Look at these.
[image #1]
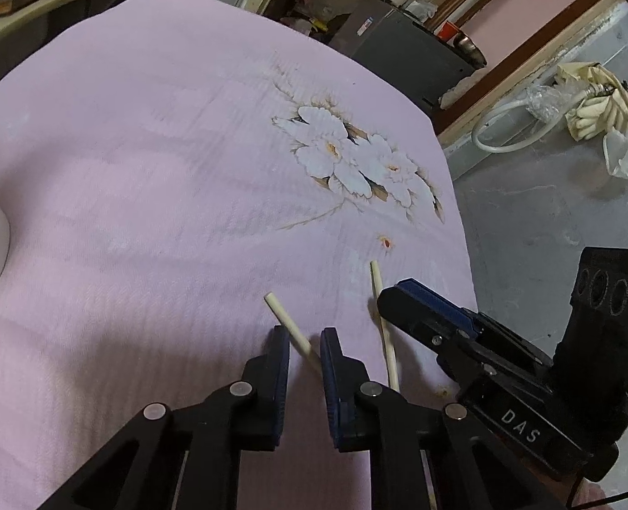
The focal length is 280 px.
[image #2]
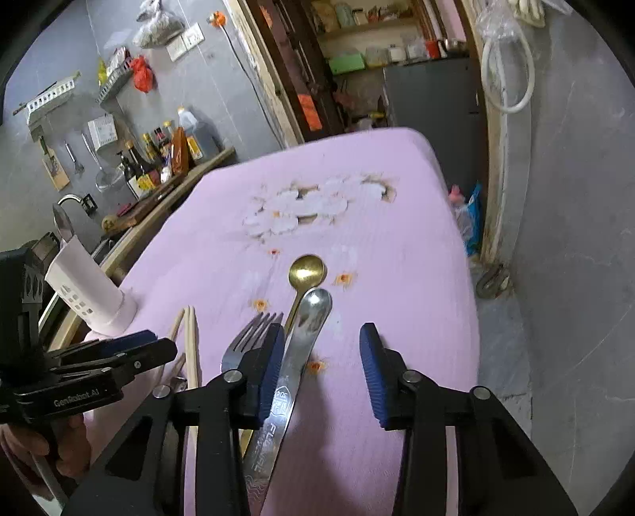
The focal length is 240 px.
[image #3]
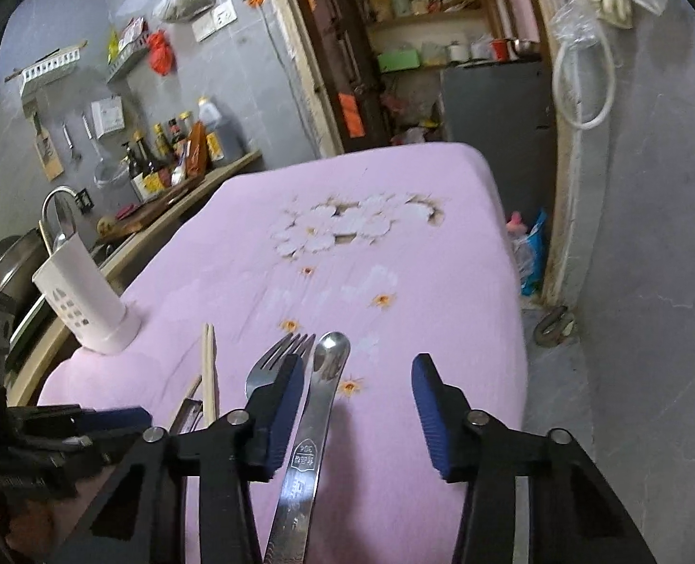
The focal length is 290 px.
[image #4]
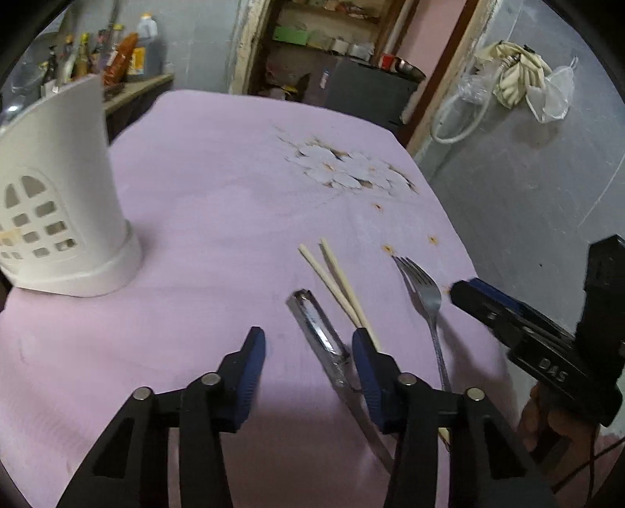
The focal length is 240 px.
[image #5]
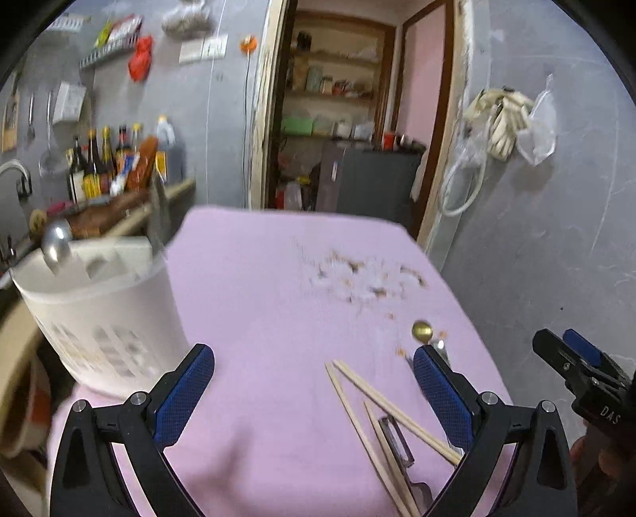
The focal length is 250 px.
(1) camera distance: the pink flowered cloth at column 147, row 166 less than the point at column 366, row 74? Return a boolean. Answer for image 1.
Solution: true
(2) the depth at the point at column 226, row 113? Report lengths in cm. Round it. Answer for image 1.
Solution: It's 17 centimeters away.
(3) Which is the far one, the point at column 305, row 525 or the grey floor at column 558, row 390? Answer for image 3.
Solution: The grey floor at column 558, row 390 is more distant.
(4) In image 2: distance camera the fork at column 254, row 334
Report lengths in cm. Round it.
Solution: It's about 16 centimeters away.
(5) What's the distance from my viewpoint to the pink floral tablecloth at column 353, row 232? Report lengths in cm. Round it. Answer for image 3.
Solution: That's 28 centimeters.
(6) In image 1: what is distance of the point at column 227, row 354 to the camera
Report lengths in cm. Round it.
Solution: About 11 centimeters from the camera.
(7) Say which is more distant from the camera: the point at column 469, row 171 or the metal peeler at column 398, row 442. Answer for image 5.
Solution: I'd go with the point at column 469, row 171.
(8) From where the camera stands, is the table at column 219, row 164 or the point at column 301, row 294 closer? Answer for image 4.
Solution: It's the point at column 301, row 294.
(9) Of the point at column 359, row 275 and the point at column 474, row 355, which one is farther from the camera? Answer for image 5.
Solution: It would be the point at column 359, row 275.
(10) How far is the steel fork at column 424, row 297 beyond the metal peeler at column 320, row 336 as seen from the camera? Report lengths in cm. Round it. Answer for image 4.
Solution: Around 3 centimeters deeper.
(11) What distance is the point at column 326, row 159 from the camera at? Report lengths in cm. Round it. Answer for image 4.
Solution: Somewhere near 29 centimeters.
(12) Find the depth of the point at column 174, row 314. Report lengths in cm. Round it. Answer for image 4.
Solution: Roughly 13 centimeters.
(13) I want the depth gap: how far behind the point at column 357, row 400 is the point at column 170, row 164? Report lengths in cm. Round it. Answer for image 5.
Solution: 45 centimeters.
